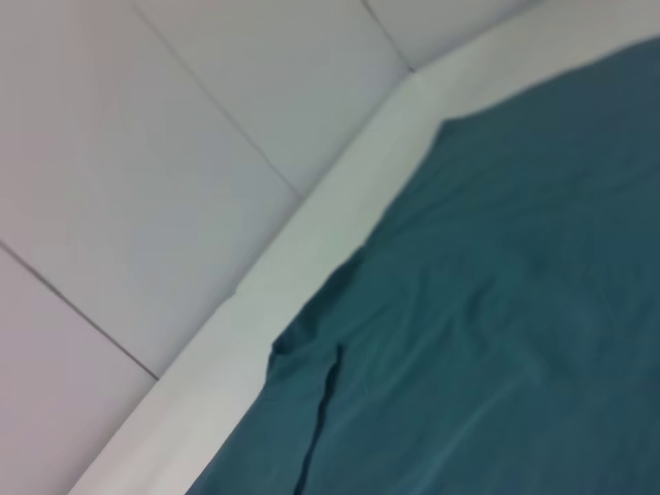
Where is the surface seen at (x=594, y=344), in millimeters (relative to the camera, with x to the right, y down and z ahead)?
(147, 54, 357)

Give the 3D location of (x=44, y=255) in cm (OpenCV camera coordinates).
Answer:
(-39.1, 0.7, 84.9)

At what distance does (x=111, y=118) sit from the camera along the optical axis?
36.04 inches

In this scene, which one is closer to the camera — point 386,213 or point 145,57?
point 386,213

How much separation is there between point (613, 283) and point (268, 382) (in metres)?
0.337

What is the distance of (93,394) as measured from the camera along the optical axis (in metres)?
0.869

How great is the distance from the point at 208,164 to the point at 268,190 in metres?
0.112

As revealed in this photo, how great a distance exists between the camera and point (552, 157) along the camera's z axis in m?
0.570

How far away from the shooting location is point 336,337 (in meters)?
0.588

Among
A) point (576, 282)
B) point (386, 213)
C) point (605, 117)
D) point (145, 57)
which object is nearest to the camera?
point (576, 282)

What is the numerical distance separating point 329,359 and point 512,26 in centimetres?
70.7

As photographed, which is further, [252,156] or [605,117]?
[252,156]

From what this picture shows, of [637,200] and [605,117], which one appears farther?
[605,117]

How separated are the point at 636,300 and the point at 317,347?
31.0cm

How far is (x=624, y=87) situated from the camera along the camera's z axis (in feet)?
1.896

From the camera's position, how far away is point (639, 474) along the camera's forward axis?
0.922 feet

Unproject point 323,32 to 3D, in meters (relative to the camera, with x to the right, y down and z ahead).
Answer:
(-0.023, -0.400, 1.154)

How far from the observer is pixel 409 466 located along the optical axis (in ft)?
1.279

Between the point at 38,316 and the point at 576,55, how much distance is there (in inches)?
29.55

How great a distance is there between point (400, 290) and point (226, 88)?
598 mm

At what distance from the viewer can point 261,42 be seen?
107.5cm

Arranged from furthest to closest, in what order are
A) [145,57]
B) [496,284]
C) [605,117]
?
[145,57] → [605,117] → [496,284]

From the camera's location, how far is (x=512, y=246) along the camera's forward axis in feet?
1.635
